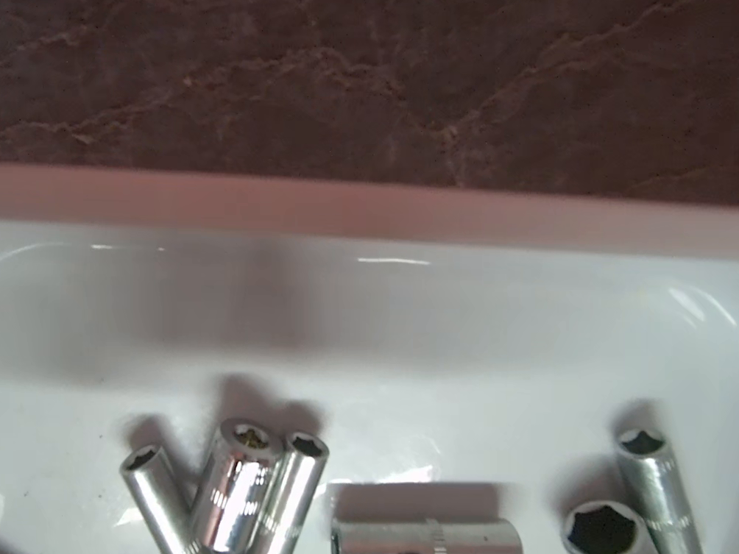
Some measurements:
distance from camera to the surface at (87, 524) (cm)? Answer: 11.9 centimetres
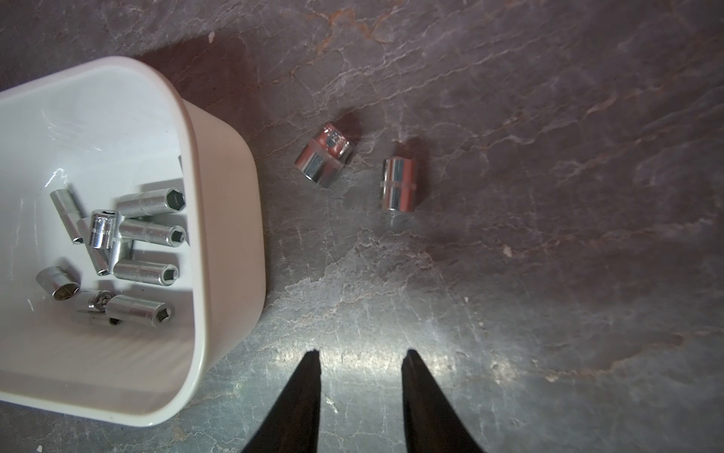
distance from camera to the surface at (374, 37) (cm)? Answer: 15.0 centimetres
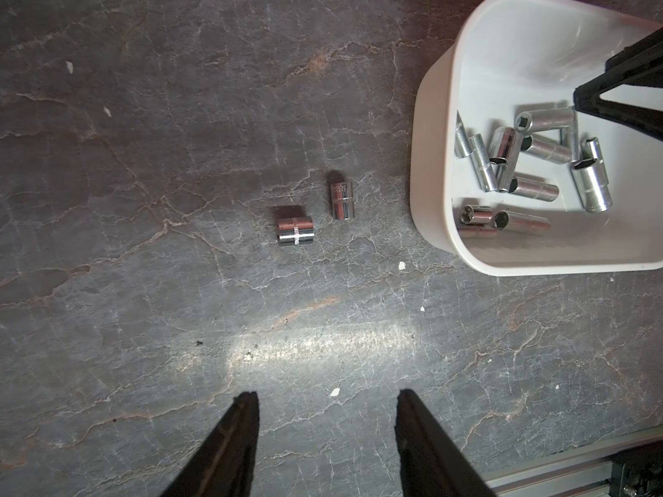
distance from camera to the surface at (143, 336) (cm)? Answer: 19.5 centimetres
